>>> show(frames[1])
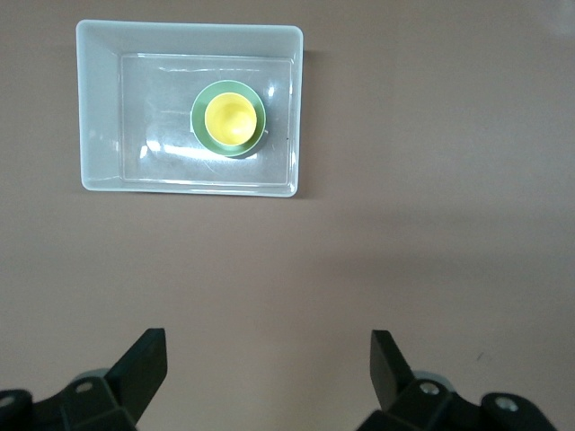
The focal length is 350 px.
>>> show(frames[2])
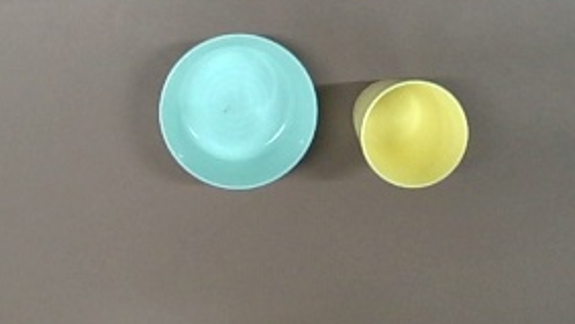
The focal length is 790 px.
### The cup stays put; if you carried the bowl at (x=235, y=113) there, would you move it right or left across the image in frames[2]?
right

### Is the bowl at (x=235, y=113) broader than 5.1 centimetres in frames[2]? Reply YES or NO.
YES

